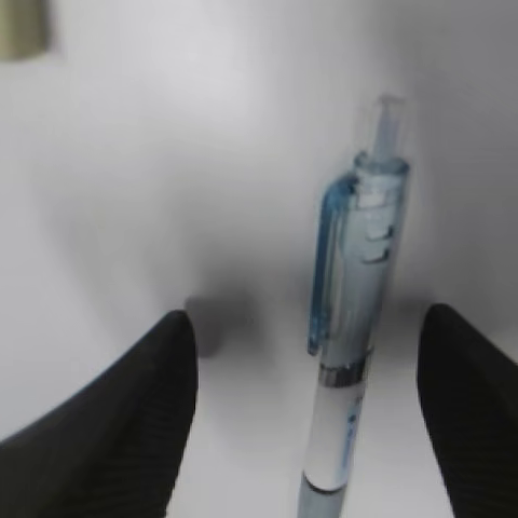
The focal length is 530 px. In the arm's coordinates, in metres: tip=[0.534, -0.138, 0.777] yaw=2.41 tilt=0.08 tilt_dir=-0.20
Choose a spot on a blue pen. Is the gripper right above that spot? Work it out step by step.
Blue pen: at (362, 213)
Where the gripper would land: (310, 347)
Offset right in the picture ≈ 0.010 m
Offset up in the picture ≈ 0.032 m
Picture right, in the arm's axes = (cos(yaw), sin(yaw)) = (cos(2.41), sin(2.41)) = (-0.744, 0.668)
Picture up, in the arm's axes = (-sin(yaw), cos(yaw)) = (-0.668, -0.744)
Move = offset right · picture right + offset up · picture up = 0.010 · (-0.744, 0.668) + 0.032 · (-0.668, -0.744) = (-0.029, -0.017) m
Target = tip + move = (0.534, -0.138) + (-0.029, -0.017) = (0.505, -0.155) m
Length of the move = √((-0.029)² + (-0.017)²) = 0.034 m
Lined up (within 0.02 m)? 0.034 ≥ 0.02, so no
